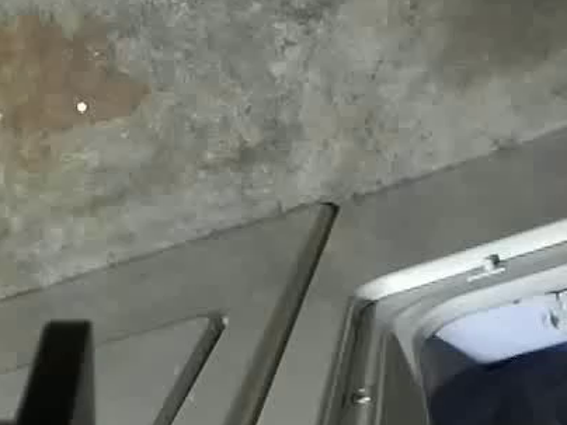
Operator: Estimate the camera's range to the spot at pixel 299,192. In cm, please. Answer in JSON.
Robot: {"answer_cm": 131.9}
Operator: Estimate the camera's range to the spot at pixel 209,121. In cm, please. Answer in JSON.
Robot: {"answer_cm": 131.2}
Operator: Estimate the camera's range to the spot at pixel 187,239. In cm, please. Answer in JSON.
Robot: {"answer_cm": 135.0}
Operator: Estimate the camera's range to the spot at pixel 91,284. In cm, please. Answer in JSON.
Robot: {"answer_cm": 129.9}
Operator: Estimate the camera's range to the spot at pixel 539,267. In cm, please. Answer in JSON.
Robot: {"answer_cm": 86.7}
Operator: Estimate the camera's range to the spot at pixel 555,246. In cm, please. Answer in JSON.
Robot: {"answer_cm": 88.8}
